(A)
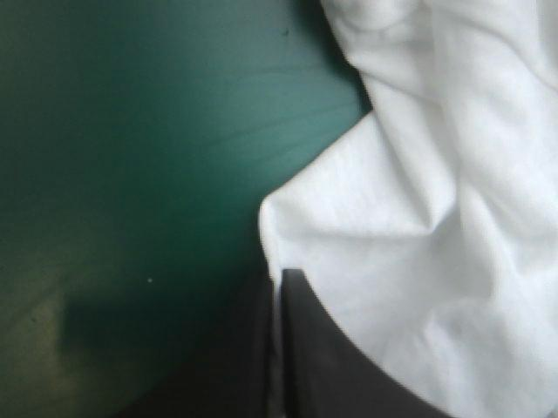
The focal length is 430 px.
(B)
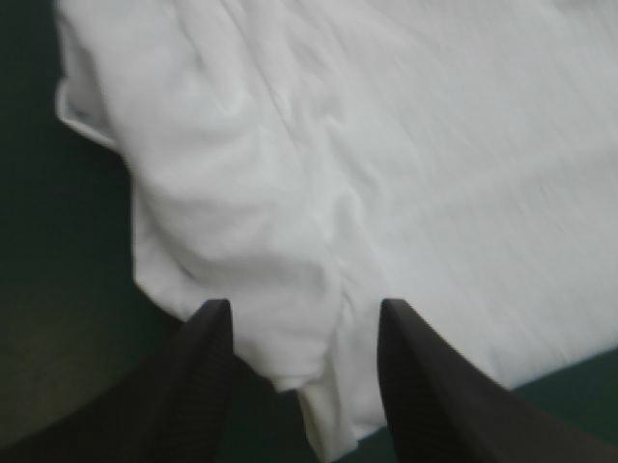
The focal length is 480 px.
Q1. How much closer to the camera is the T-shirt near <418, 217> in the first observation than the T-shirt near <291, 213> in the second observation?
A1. 6.4 centimetres

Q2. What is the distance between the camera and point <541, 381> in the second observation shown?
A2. ~22.3 centimetres

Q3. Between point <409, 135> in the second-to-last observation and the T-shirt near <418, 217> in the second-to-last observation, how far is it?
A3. ~2.3 centimetres

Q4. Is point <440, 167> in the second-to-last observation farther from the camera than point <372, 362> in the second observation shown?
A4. No

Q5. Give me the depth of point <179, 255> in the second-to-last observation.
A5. ~11.9 centimetres

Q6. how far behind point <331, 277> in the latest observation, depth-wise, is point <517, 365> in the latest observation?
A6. ~4.0 centimetres

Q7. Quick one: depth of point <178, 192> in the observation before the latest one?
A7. ~12.0 centimetres

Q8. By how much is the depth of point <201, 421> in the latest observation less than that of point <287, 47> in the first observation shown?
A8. 3.4 centimetres

